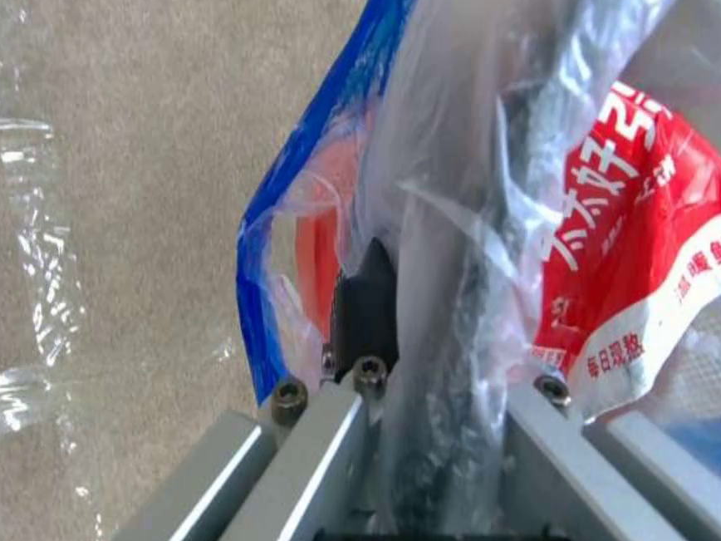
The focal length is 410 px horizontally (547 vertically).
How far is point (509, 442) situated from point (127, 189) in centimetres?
42.2

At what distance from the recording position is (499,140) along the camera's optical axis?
3.09 inches

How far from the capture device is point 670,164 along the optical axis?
0.132 meters

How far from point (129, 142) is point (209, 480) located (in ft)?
1.335

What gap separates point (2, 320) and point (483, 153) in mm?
457

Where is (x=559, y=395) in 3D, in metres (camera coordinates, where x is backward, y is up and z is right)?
(-0.094, -0.022, 0.046)

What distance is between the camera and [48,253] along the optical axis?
374 mm

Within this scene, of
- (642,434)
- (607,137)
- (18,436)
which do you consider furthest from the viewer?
(18,436)

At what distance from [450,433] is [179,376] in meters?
0.408

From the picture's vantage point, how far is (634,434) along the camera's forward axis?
78 mm

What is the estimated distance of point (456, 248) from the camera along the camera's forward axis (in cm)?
8.2

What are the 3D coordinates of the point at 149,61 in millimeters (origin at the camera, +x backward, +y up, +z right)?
(-406, 160, -216)

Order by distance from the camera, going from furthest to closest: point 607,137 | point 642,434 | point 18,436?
point 18,436, point 607,137, point 642,434

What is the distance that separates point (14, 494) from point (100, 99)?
293 mm

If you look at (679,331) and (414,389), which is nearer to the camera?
(414,389)

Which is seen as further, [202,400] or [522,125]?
[202,400]

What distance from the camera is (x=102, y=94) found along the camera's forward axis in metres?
0.389

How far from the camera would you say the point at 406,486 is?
3.43 inches

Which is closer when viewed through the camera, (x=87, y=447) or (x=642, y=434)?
(x=642, y=434)

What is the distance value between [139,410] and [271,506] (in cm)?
41.2

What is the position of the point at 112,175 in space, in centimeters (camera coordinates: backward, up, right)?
(-39.4, 7.1, -24.8)

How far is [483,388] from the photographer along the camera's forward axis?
0.271ft

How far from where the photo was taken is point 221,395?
45.3 centimetres
